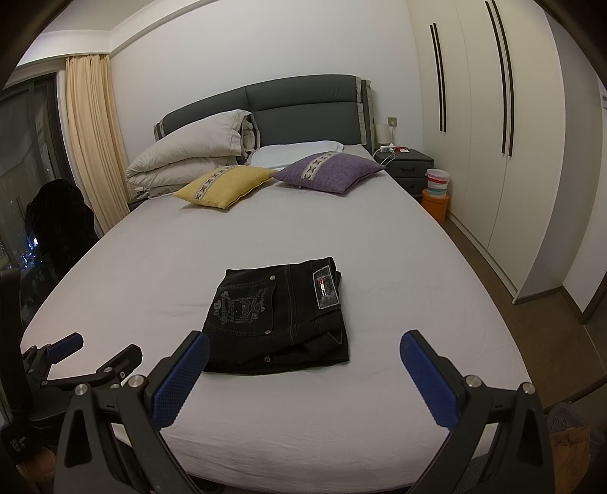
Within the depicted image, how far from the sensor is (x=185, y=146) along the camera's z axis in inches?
51.14

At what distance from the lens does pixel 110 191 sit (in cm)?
174.7

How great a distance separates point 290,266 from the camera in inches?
19.95

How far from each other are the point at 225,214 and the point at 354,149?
4.075 ft

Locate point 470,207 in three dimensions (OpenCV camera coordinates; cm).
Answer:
(122.5, -41.4, 134.5)

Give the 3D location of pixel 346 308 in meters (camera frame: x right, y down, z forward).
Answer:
(0.087, 0.086, 0.446)

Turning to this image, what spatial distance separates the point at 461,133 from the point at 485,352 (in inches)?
66.26

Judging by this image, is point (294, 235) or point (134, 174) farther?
point (134, 174)

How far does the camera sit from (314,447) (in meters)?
0.242

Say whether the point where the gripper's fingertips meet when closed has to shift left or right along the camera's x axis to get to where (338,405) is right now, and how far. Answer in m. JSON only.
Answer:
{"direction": "right", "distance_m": 0.052}

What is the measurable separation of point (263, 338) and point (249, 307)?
79 millimetres

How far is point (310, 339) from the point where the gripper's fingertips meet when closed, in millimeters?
243

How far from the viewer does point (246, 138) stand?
1.592 meters

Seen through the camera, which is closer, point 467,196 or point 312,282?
point 312,282

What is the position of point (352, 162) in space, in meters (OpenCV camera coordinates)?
(0.238, -0.480, 1.011)

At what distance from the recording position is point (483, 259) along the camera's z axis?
4.039 feet

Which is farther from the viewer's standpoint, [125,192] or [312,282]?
[125,192]

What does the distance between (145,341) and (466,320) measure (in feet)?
2.212

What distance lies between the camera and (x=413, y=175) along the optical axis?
5.664 ft

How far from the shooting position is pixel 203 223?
2.953ft

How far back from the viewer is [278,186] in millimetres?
1162

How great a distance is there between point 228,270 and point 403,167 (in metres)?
1.739

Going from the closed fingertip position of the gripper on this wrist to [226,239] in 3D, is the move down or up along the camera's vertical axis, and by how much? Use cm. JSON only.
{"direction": "up", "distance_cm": 12.1}

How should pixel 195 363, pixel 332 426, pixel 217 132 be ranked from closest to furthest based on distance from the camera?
pixel 195 363, pixel 332 426, pixel 217 132

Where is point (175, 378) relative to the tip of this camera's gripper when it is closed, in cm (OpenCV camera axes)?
(-4.8, 0.6, -5.8)

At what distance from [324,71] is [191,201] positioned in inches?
64.81

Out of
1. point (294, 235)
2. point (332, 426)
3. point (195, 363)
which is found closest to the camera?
point (195, 363)
